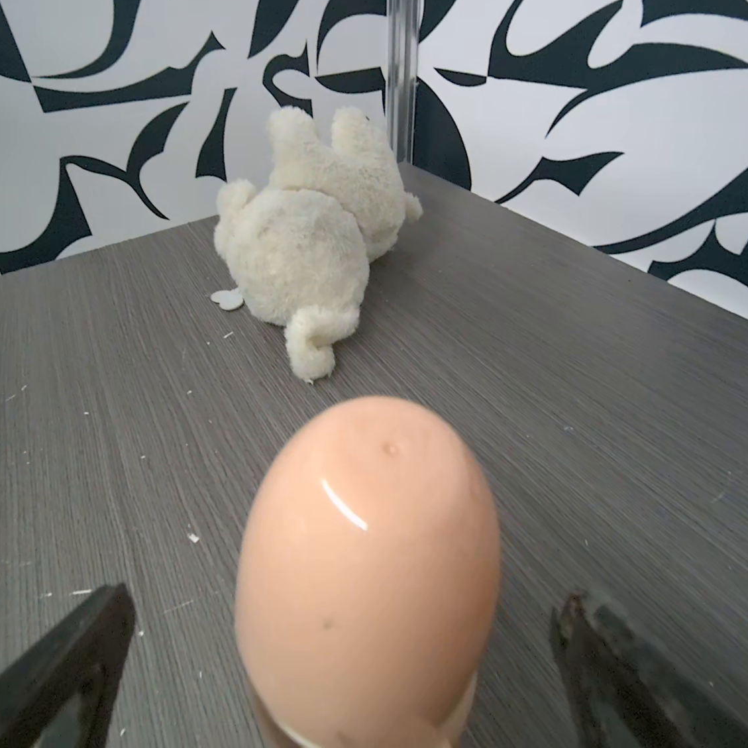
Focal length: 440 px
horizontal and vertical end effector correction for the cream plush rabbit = Left by 4 centimeters, then up by 0 centimeters.
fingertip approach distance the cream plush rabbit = 25 centimeters.
